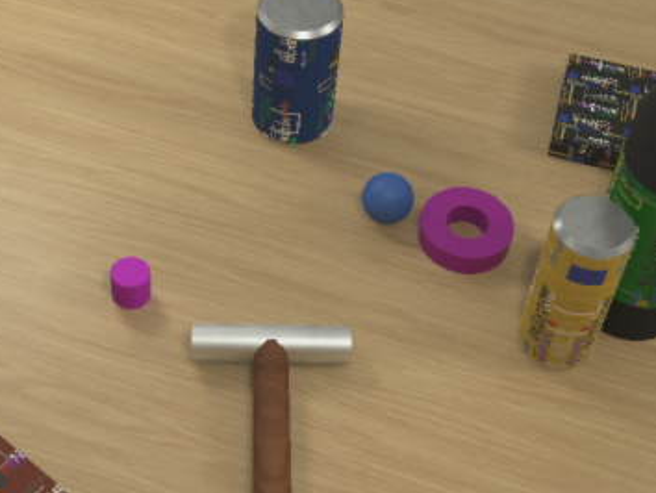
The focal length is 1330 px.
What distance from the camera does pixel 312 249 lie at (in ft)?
3.315

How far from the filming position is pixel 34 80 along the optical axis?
110.2 cm

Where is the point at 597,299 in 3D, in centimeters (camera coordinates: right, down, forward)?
(17.6, 3.4, 89.2)

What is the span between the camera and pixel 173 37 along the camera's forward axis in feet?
3.763

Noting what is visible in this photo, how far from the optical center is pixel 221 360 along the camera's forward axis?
36.61 inches

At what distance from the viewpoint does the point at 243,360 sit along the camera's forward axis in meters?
0.930

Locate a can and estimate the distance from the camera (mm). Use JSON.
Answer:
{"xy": [575, 280], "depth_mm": 877}

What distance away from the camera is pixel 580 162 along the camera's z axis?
1.084 m

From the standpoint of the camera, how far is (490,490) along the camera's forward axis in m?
0.894

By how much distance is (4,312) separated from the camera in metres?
0.952
